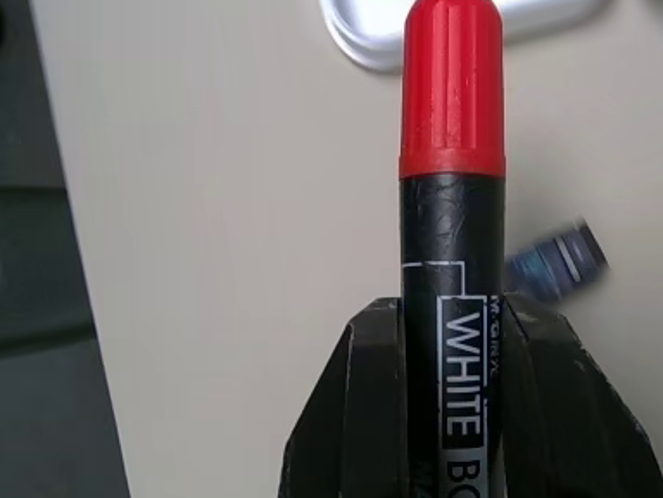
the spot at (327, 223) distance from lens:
20.8 centimeters
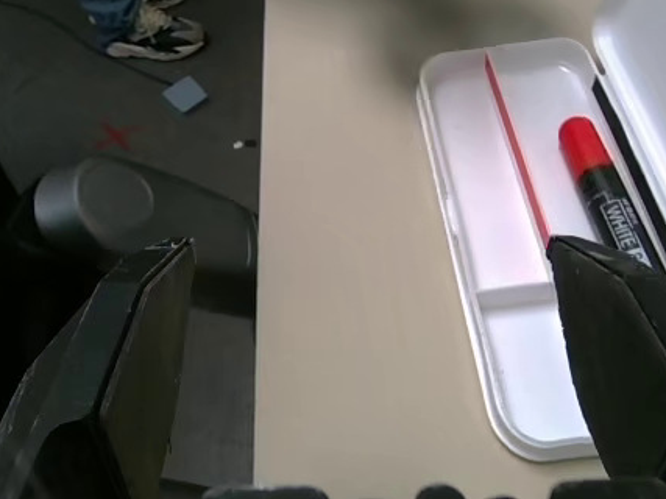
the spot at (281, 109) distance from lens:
32.0 centimeters
